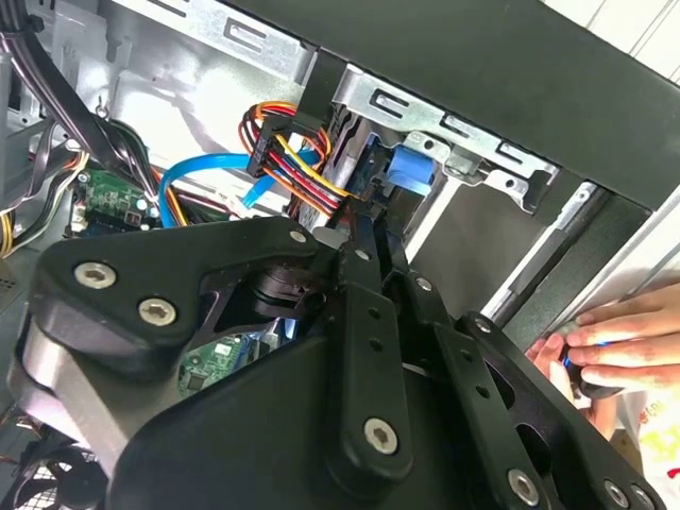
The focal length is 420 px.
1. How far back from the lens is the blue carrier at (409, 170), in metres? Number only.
0.155
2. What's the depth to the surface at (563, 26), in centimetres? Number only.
11.8
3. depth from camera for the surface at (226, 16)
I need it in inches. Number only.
4.6
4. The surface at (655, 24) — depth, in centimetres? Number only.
27.9
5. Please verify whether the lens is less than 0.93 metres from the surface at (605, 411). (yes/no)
yes
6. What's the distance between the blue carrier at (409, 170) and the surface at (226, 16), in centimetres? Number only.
7.7
